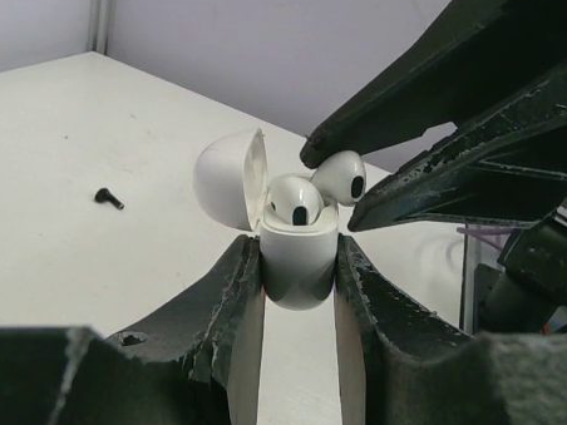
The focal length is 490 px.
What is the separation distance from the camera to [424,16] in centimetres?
70.9

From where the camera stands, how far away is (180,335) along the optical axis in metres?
0.08

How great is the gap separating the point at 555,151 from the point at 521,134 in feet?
0.10

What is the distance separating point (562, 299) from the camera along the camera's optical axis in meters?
0.45

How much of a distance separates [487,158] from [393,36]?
26.29 inches

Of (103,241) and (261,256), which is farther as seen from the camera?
(103,241)

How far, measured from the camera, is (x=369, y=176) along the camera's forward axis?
0.76 meters

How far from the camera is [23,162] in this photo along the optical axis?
550 millimetres

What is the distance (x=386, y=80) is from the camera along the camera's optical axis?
0.437 feet

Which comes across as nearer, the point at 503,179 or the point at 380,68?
the point at 503,179

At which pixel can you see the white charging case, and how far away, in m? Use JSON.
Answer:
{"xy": [299, 270], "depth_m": 0.125}

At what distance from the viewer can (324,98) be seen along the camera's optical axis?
0.82m

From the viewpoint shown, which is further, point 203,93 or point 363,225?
point 203,93

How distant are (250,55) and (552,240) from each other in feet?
1.87

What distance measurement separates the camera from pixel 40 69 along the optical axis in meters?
0.76

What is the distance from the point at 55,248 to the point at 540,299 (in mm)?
465

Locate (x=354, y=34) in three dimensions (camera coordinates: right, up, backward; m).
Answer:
(0.111, 0.280, -0.754)

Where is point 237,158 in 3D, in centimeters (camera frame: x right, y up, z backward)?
(-1.2, 1.4, -12.7)
